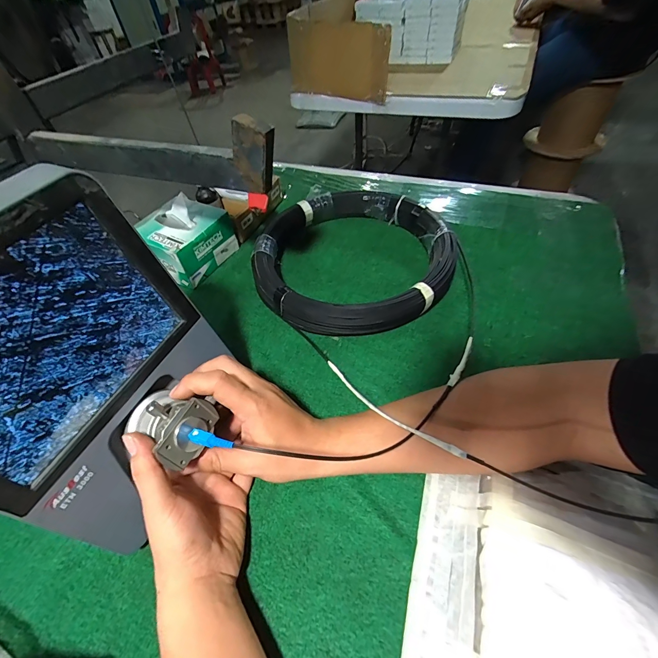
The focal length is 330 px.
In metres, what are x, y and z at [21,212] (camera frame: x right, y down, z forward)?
(-0.191, -0.072, 0.203)

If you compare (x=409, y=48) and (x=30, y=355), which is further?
(x=409, y=48)

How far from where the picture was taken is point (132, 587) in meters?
0.289

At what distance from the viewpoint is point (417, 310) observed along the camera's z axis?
42.7 cm

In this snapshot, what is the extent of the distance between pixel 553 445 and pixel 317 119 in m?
2.623

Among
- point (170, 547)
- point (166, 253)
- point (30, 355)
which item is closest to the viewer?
point (30, 355)

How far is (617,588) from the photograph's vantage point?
0.785 feet

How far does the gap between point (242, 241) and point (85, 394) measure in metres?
0.391

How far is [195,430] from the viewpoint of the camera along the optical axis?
10.44 inches

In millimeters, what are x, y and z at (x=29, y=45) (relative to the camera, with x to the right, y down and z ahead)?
(-984, -930, 1077)

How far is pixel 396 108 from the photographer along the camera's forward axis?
1011mm

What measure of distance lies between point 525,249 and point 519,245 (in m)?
0.012

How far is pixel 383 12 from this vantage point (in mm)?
1015

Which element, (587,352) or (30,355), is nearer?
(30,355)

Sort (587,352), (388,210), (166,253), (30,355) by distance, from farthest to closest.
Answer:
(388,210)
(166,253)
(587,352)
(30,355)

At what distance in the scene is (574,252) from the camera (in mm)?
515

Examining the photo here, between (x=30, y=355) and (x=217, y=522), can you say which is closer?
(x=30, y=355)

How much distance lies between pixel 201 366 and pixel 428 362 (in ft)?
0.863

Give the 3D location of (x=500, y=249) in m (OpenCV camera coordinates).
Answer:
(0.269, -0.125, 0.530)

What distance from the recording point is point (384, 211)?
0.570m

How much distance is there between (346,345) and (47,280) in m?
0.309

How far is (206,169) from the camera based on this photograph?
361 mm

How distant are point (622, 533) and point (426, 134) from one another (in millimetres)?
2364
